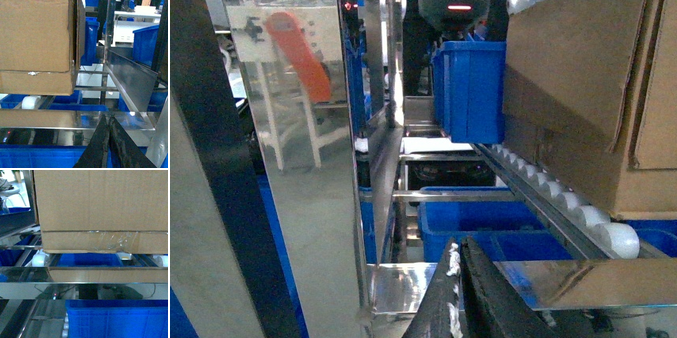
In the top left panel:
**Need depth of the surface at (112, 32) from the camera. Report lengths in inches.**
approx. 32.8 inches

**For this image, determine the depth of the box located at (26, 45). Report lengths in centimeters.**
approx. 23.3 centimeters

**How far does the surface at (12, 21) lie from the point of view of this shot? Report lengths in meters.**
approx. 0.221 meters

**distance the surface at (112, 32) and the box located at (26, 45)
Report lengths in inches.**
approx. 27.6 inches

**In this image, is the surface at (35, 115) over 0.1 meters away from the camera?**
yes

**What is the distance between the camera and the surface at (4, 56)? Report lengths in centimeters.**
approx. 24.1 centimeters

